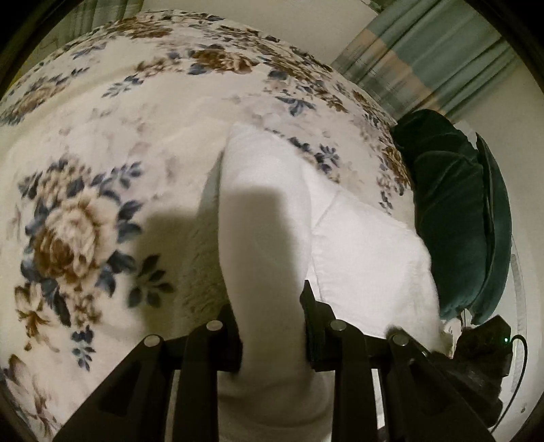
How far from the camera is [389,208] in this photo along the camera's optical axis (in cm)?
45.0

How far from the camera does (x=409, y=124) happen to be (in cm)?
59.6

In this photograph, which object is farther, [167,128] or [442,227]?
[442,227]

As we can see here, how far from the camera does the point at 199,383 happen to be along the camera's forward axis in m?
0.05

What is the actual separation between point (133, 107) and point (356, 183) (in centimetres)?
44.2

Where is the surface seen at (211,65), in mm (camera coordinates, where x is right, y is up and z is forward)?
(-144, 387, 355)

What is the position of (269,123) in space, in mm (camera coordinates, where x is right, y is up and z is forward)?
(-8, 199, 348)

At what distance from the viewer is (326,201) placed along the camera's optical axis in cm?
19.1

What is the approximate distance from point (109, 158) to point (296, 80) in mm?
524

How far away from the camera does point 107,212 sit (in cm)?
16.9

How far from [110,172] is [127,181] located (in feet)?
0.09

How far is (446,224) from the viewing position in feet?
1.37

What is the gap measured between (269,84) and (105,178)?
412 mm

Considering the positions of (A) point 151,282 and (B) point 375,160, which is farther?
(B) point 375,160

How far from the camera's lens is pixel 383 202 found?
44.2 cm

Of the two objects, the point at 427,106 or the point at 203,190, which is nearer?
the point at 203,190

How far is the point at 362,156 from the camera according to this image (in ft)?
1.54

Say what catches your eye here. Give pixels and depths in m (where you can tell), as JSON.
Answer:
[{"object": "white pants", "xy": [357, 245], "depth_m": 0.192}, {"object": "green cushion", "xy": [452, 211], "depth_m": 0.415}, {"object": "floral bedspread", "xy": [102, 143]}]
